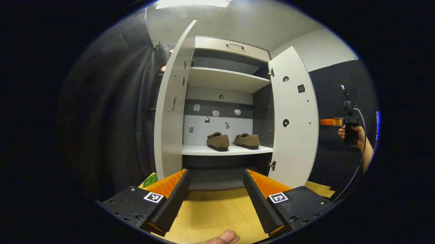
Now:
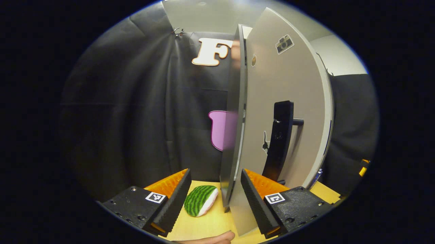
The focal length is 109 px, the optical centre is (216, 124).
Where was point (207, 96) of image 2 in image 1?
hidden
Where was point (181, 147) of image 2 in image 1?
[149, 139]
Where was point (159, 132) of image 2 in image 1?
[131, 123]
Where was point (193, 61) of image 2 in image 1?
[162, 69]
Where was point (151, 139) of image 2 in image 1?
[123, 127]
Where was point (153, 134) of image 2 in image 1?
[126, 124]
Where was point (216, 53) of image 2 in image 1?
hidden
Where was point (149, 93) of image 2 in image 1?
[126, 92]
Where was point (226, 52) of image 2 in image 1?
hidden
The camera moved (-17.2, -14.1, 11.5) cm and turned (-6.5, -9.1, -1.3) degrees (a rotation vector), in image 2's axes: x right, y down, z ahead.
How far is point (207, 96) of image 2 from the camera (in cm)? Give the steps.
Same point in image 1: hidden, so can't triangulate
Estimated depth: about 65.4 cm
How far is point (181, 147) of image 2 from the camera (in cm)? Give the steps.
Same point in image 1: (149, 139)
Lens distortion: too large to triangulate
Estimated depth: about 69.4 cm
